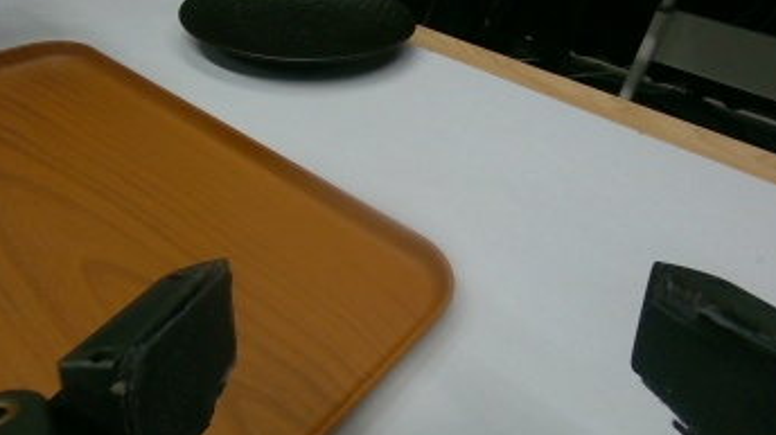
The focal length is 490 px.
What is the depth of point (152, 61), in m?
0.397
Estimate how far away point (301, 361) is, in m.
0.210
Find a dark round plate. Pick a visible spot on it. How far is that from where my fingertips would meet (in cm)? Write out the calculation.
Where the fingertips would meet: at (423, 291), depth ≈ 11.2 cm
Dark round plate: at (301, 28), depth ≈ 44.8 cm
Ahead = object depth - fingertip depth = 44.8 - 11.2 = 33.6 cm
Right of the fingertips ≈ -8.6 cm
Down from the fingertips ≈ -22.2 cm
Straight-line distance = √(ahead² + right² + down²) = √(33.6² + (-8.6)² + (-22.2)²) = 41.2 cm
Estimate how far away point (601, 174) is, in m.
0.334
